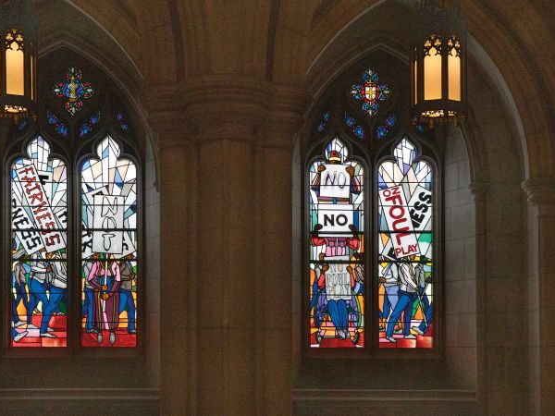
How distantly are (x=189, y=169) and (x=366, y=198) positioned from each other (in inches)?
273

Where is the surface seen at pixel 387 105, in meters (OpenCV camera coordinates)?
(1.56, -1.46, 17.75)

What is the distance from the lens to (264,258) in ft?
35.1

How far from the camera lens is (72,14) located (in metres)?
16.5

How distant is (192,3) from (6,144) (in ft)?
23.5

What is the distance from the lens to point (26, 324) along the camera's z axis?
17043mm

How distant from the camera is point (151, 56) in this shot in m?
11.1

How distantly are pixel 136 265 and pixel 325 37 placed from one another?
17.6 feet

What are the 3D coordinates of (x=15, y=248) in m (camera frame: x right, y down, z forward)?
(-3.64, 0.56, 17.15)

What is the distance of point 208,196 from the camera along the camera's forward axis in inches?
419

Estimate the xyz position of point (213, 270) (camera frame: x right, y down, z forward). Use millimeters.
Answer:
(-546, 530, 10536)

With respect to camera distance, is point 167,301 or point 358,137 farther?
point 358,137

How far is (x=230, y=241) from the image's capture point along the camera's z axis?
34.6 ft

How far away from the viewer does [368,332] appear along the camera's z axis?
17.2 meters

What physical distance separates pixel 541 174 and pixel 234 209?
5.41 m

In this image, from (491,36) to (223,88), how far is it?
17.2 feet

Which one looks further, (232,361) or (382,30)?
(382,30)

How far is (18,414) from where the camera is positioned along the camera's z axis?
15.8m

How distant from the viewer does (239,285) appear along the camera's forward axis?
34.5 ft

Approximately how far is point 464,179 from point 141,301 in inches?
187

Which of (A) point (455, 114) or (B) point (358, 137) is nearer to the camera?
(A) point (455, 114)
